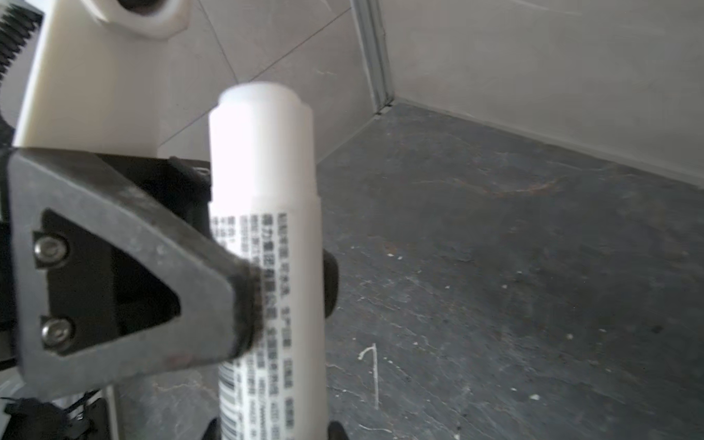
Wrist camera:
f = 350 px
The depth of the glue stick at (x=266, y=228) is 6.5 cm.
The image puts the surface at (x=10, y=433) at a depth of 28.1 cm.
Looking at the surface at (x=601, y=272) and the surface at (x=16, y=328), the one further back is the surface at (x=601, y=272).
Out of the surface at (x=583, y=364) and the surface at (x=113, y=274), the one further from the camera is the surface at (x=583, y=364).
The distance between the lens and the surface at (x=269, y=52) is 63.4 cm.
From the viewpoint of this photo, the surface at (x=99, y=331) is 8.7 cm away.
